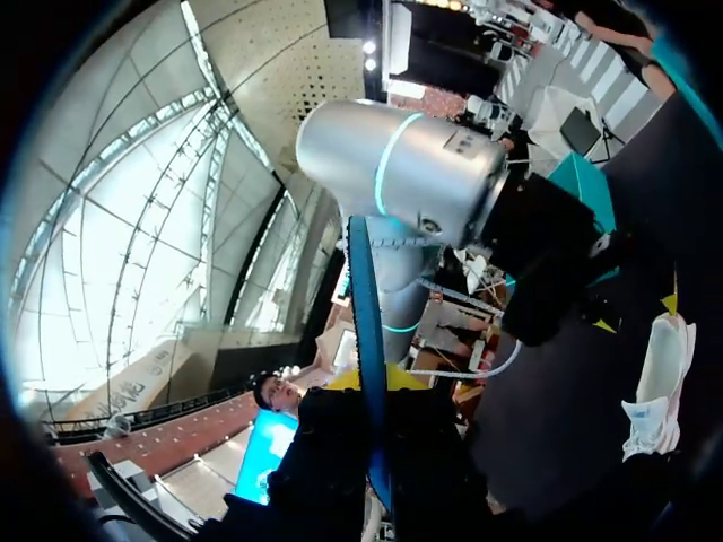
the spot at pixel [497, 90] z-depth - 152.4 in.
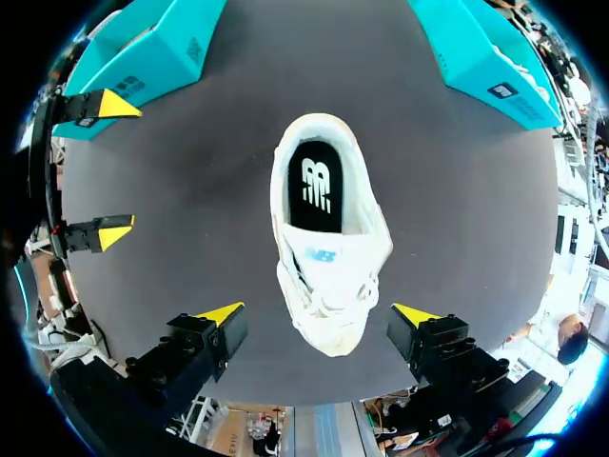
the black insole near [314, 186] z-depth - 8.0 in.
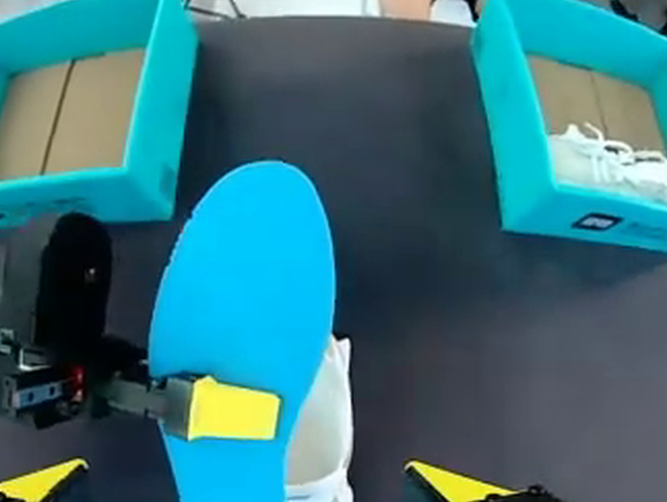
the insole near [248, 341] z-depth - 7.8 in.
